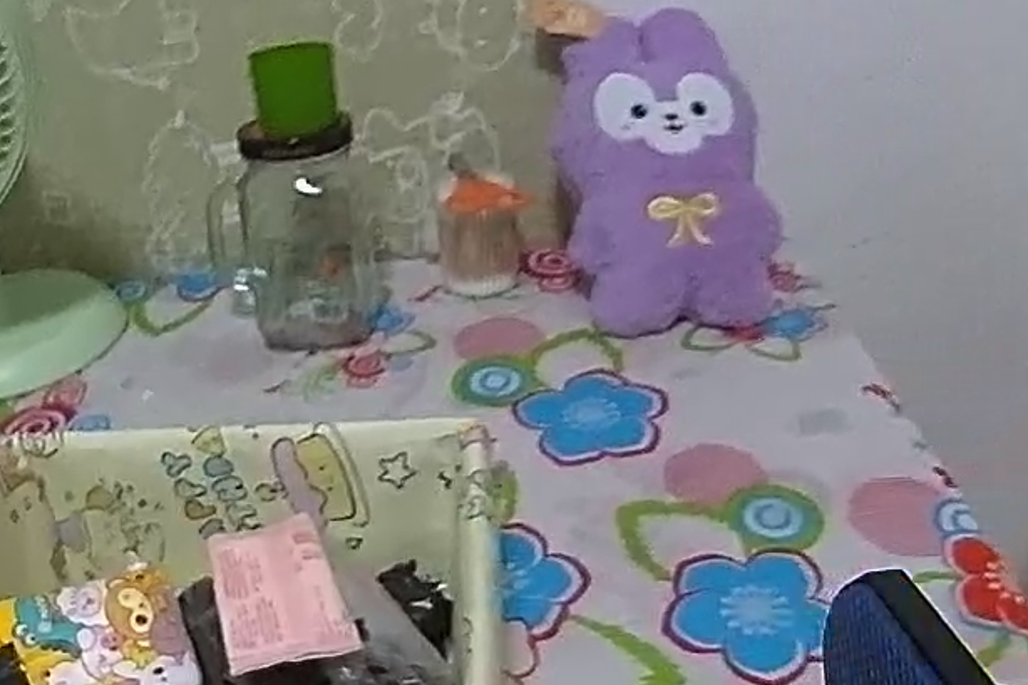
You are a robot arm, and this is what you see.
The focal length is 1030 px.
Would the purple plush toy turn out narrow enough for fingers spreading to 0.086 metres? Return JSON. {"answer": false}
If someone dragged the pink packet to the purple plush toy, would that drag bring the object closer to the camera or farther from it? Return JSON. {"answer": "farther"}
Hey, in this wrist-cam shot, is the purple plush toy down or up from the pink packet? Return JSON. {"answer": "up"}
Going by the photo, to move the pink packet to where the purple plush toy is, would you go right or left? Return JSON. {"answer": "right"}
